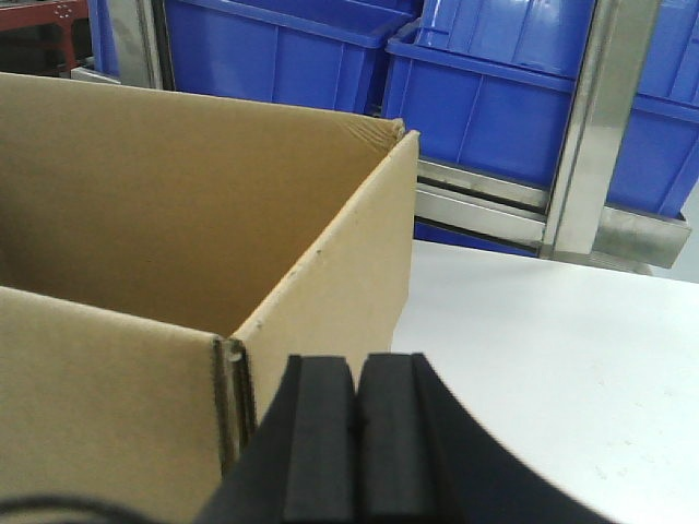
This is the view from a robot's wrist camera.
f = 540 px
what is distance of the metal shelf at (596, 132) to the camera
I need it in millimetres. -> 677 mm
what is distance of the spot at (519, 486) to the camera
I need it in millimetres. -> 68 mm
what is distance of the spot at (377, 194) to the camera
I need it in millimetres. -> 303 mm
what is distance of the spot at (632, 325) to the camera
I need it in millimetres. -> 616 mm
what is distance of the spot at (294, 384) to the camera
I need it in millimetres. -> 99 mm
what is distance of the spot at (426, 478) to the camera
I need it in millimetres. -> 75 mm
